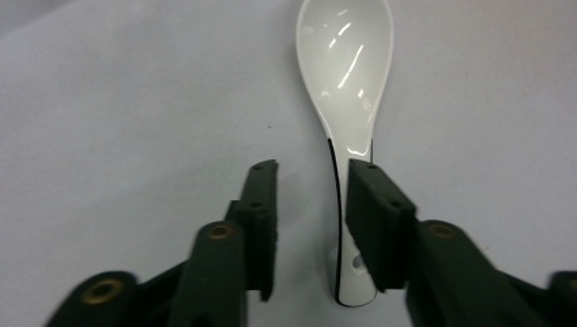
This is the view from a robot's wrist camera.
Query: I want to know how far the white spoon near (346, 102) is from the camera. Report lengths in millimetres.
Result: I'd estimate 136 millimetres.
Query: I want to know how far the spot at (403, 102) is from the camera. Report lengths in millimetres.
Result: I'd estimate 140 millimetres.
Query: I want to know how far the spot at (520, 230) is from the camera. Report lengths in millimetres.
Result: I'd estimate 137 millimetres.
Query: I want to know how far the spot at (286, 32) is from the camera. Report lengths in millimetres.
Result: I'd estimate 138 millimetres.
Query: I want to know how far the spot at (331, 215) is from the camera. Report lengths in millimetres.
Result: I'd estimate 128 millimetres.
